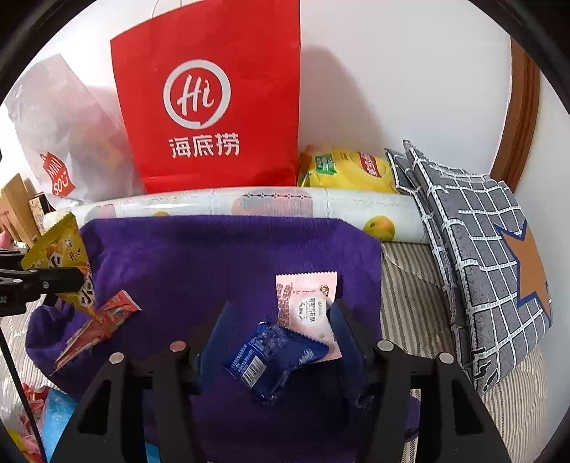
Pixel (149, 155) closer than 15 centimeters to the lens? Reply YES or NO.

NO

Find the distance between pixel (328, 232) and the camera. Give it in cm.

I'd estimate 21.0 centimeters.

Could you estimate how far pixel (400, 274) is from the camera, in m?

Roughly 0.214 meters from the viewpoint.

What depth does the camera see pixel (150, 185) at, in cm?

Close to 27.3 centimeters.

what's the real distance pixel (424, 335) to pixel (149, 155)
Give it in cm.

Somewhere around 38.3 centimeters.

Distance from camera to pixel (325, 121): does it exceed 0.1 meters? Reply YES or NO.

YES

